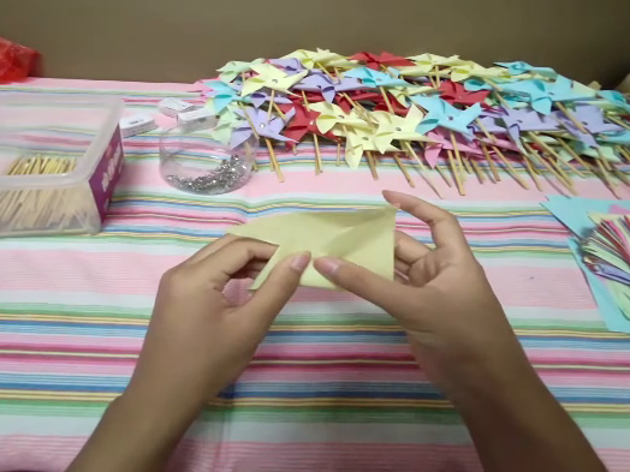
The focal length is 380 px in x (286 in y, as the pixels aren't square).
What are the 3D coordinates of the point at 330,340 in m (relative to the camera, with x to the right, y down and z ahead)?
(0.009, 0.105, 0.351)

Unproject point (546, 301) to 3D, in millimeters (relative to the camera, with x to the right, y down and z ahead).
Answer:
(208, 71, 415)

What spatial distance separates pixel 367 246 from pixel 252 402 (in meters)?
0.182

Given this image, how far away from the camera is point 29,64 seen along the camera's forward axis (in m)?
0.587

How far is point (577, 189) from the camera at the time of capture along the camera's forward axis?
0.559 metres

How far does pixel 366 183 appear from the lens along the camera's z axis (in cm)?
50.8

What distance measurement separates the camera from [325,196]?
48.4 cm

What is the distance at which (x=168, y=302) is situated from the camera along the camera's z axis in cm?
21.4

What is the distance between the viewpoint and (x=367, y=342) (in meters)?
0.349

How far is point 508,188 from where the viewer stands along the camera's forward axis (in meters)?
0.540

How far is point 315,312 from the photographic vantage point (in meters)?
0.379

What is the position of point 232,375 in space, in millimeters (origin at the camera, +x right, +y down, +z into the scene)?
(-45, 91, 224)

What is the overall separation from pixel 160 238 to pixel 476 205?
1.246 feet

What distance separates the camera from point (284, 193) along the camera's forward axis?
0.480 metres
